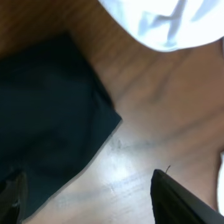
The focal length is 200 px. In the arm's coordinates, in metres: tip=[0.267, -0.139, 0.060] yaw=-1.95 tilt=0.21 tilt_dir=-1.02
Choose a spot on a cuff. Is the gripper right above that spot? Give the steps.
Cuff: at (16, 124)
Where the gripper would land: (78, 130)
Gap right in the image ≈ -0.049 m
Gap up in the image ≈ 0.006 m
Image right, in the arm's axes = (cos(yaw), sin(yaw)) = (cos(-1.95), sin(-1.95)) = (-0.370, -0.929)
Image up, in the arm's axes = (-sin(yaw), cos(yaw)) = (0.929, -0.370)
Move = gap right * image right + gap up * image up = -0.049 * (-0.370, -0.929) + 0.006 * (0.929, -0.370) = (0.024, 0.043) m
Goal = tip + move = (0.267, -0.139) + (0.024, 0.043) = (0.291, -0.096) m
Distance to move = sqrt(0.024^2 + 0.043^2) = 0.049 m
Lined up (within 0.02 m)? 0.049 >= 0.02, so no
